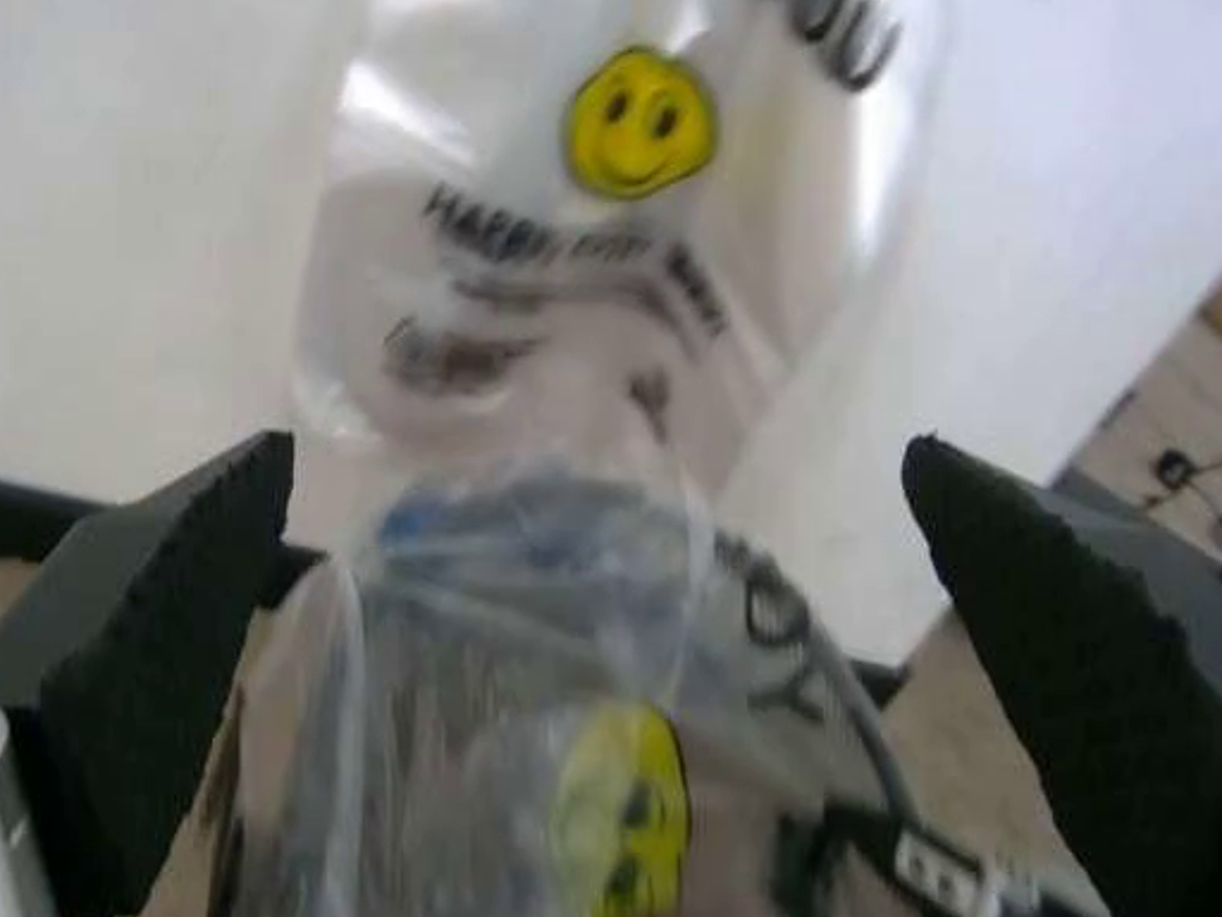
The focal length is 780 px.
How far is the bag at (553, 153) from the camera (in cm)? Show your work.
True size ≈ 27.5 cm
Edges: (335, 129), (897, 192)
Apparent size = sqrt((897 - 335)^2 + (192 - 129)^2) = 566 px
Distance from the camera = focal length * true size / apparent size = 780 * 27.5 / 566 = 37.9 cm
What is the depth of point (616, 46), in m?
0.380
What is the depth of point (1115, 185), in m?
0.524
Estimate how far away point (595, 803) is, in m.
0.284
